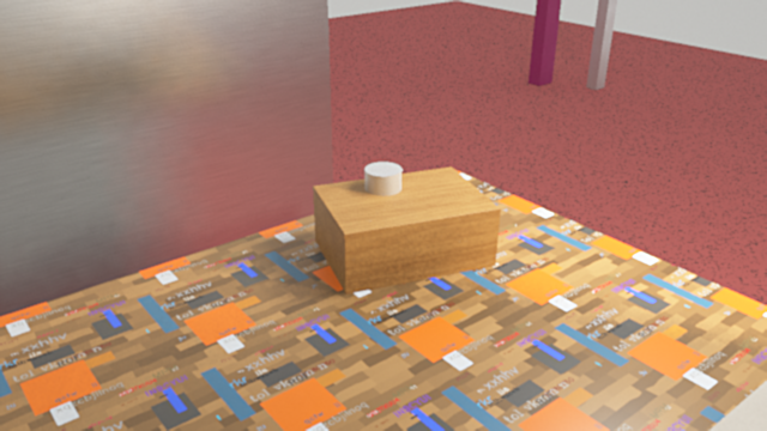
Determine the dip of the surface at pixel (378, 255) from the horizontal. 90°
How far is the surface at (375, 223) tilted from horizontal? 2°
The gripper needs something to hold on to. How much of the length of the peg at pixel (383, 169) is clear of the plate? 0.025 metres
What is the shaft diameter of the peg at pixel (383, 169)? 0.044 metres
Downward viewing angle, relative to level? 27°
